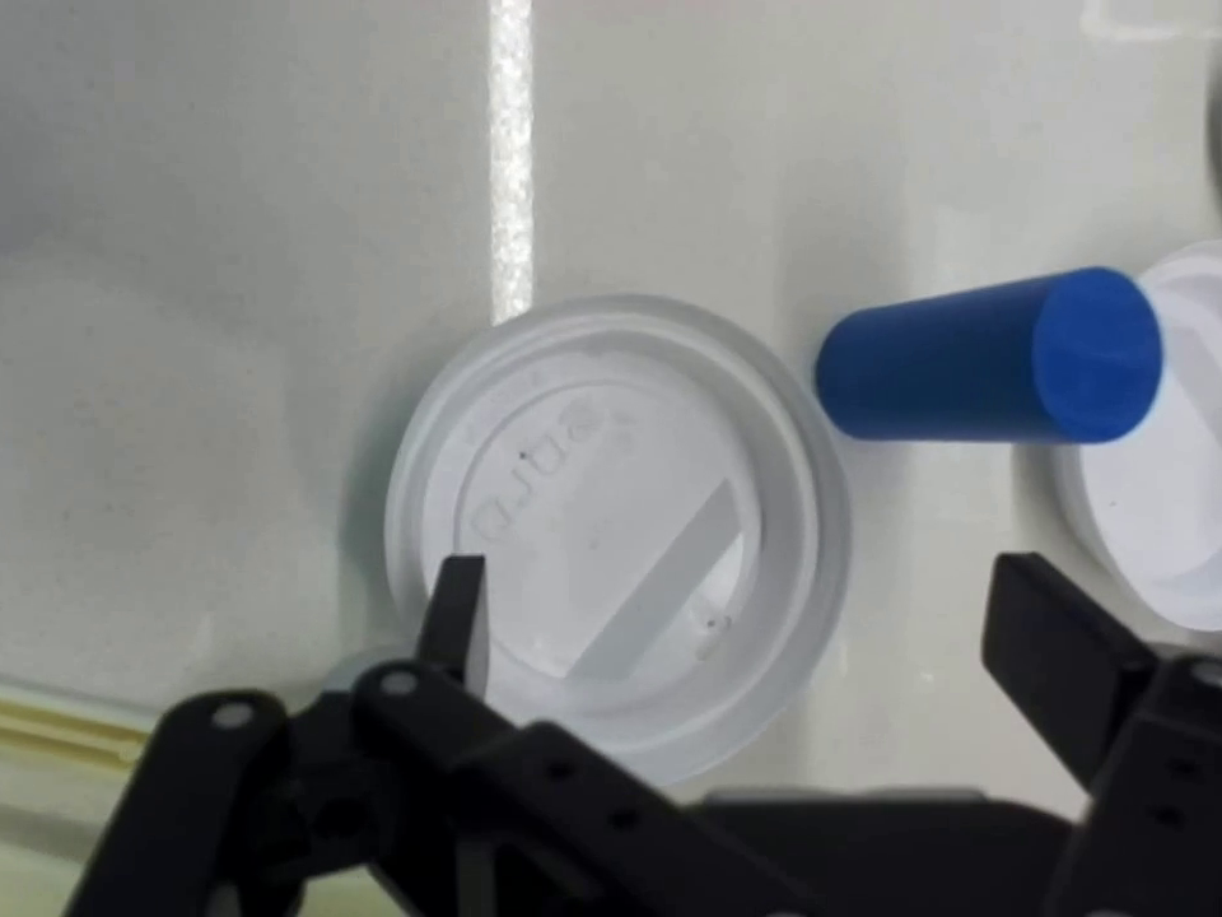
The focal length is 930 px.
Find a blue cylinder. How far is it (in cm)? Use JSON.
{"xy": [1017, 361], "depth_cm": 15.4}
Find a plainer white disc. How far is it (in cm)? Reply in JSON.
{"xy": [616, 456], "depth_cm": 19.1}
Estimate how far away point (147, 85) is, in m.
0.162
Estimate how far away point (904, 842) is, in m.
0.089
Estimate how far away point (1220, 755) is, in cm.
9.3
